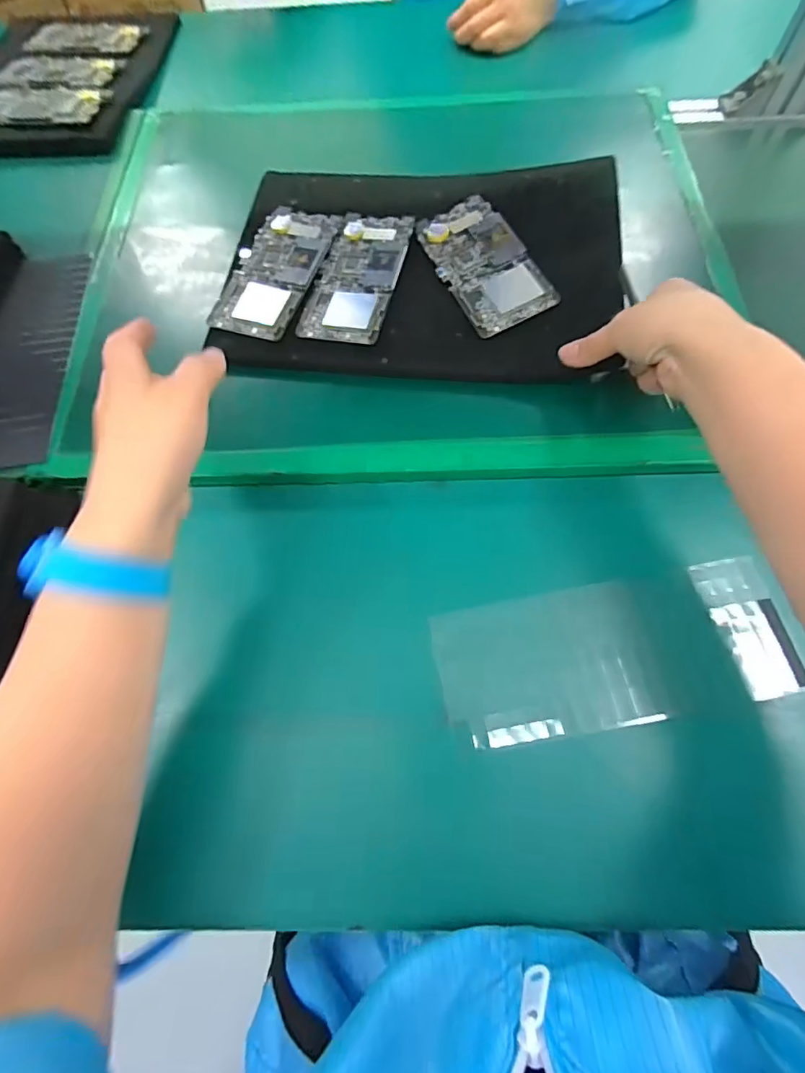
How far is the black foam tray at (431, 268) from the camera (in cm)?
43.7
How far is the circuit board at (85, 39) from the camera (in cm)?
61.6
